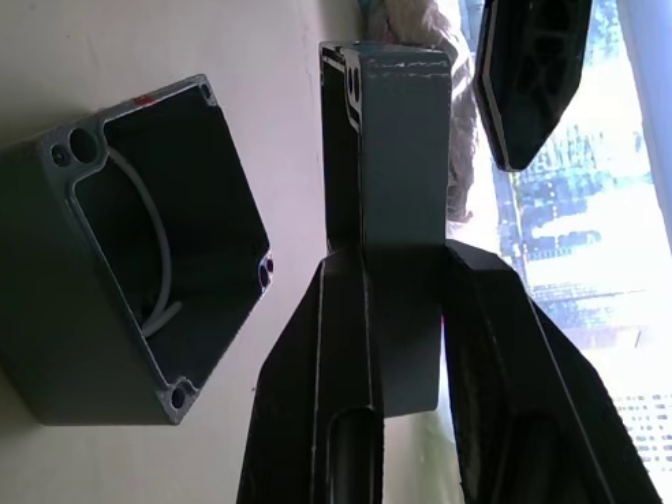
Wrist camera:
Q: depth from camera for the point at (150, 358)
(Unit: metres)
A: 0.123 meters
Q: does the lid at (395, 145) exceed 0.17 meters in distance from the camera
A: no
Q: distance camera the point at (413, 157)
(Unit: metres)
A: 0.091 meters
Q: Which of the two, the point at (420, 157) or the point at (515, 374), is further from the camera?
A: the point at (420, 157)
Q: Find the distance between the point at (612, 420) and the camera. (Unit: metres)
A: 0.065 meters
Q: What's the distance to the point at (75, 163) from the camera position? (Unit: metres)
A: 0.107 meters
